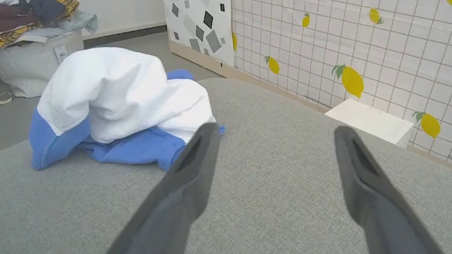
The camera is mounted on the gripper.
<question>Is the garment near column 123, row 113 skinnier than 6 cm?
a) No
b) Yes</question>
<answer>a)</answer>
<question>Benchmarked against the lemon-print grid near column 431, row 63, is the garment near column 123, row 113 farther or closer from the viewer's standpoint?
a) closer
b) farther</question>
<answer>a)</answer>
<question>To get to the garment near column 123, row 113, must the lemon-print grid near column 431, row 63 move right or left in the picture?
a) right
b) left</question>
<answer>b)</answer>
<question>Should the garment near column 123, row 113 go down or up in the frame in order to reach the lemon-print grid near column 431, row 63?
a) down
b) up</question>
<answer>b)</answer>
